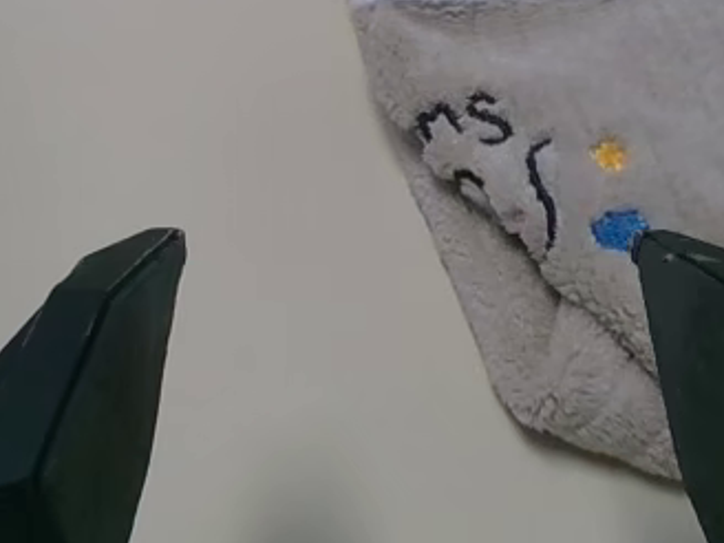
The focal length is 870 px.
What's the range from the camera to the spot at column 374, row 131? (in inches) 8.8 inches.
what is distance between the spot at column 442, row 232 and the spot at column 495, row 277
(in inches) 0.7 inches.
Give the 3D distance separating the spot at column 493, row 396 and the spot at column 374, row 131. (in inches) 3.0 inches.
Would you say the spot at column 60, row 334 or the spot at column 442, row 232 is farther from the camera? The spot at column 442, row 232.
